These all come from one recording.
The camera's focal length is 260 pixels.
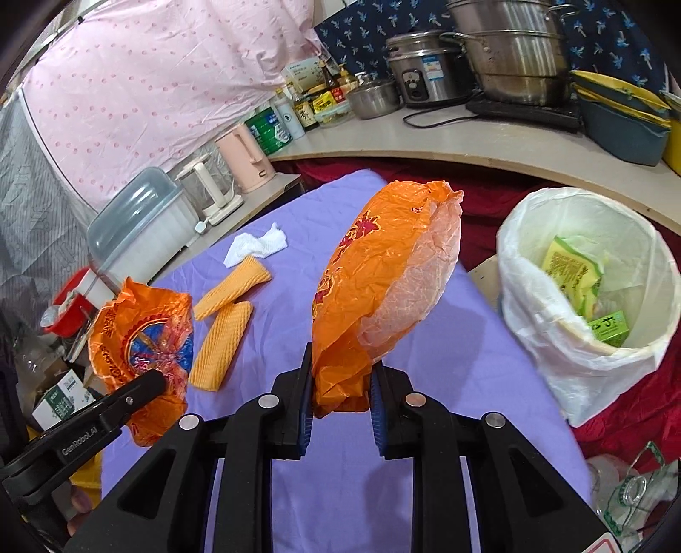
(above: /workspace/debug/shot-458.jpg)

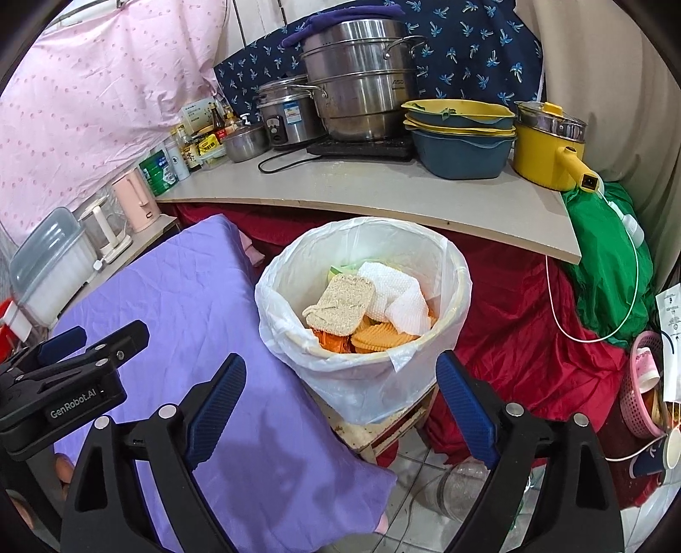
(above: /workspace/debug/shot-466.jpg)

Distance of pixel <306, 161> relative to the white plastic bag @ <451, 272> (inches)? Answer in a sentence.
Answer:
I get 20.8 in.
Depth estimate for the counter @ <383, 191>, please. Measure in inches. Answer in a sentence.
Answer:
The camera is 17.7 in from the counter @ <383, 191>.
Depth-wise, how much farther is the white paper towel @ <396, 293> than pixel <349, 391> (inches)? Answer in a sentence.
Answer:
That's about 3.5 in.
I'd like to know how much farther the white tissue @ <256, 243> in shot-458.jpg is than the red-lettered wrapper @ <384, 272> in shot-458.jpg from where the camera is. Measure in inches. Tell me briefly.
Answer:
Looks like 14.2 in.
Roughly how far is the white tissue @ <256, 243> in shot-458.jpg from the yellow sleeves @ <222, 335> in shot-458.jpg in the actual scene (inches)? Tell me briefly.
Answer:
Best guess: 7.6 in.
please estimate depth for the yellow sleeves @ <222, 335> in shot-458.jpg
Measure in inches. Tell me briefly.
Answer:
Estimated at 12.9 in.
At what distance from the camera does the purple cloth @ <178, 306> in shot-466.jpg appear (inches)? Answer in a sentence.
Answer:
That's 15.1 in.
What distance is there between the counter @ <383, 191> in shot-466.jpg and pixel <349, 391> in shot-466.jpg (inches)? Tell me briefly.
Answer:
roughly 13.4 in
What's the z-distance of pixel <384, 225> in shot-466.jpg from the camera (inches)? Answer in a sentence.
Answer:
That's 15.7 in.
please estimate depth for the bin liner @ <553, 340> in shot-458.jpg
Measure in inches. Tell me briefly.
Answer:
6.5 in.
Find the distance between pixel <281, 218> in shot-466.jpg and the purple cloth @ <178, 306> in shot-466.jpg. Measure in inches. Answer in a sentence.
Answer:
My estimate is 14.6 in.
